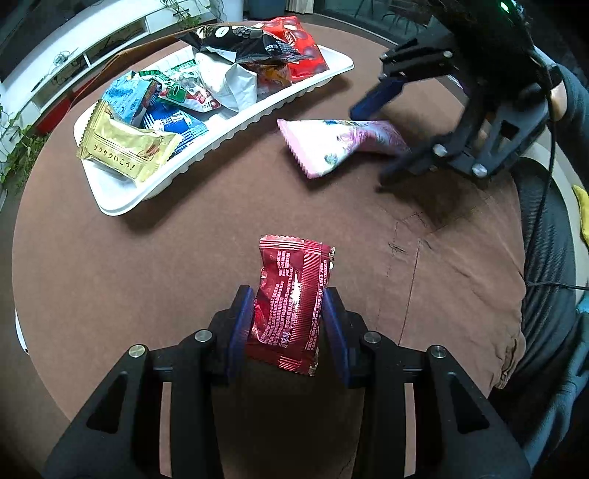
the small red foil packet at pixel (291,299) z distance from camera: 116 millimeters.
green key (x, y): Not in the image.
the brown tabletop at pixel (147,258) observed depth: 143 millimeters.
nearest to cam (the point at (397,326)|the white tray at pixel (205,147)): The point at (397,326).
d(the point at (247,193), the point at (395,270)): 121 millimeters.
